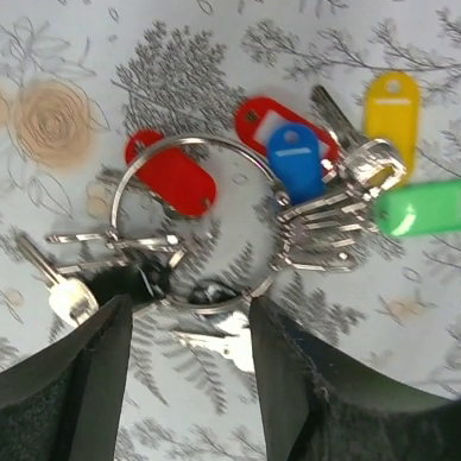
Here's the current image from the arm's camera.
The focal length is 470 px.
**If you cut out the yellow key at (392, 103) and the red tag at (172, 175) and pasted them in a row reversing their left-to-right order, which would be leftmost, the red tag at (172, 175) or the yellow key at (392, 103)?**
The yellow key

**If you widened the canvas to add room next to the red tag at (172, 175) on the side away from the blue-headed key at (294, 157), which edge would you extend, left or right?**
Left

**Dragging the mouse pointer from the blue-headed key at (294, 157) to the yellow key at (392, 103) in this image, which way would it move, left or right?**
Right

